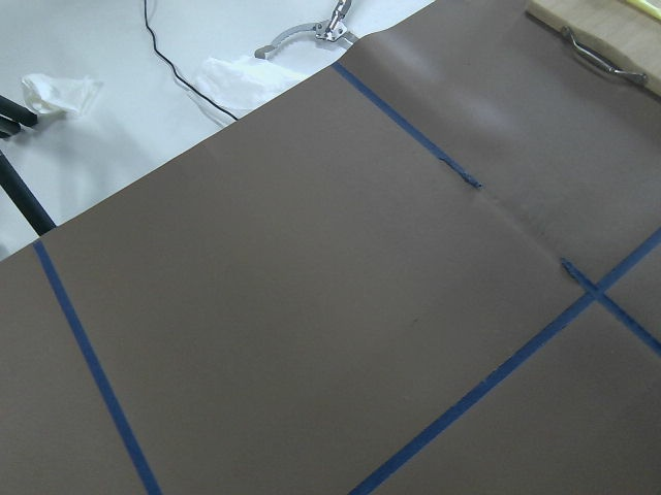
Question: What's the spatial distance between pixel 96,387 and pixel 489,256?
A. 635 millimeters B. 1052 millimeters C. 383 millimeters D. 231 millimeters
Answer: C

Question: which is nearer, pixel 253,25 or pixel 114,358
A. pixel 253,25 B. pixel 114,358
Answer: B

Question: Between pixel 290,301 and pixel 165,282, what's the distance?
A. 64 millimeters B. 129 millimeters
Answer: B

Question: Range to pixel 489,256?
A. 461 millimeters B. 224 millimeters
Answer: A

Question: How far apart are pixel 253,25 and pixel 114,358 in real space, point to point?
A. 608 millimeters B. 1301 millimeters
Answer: A

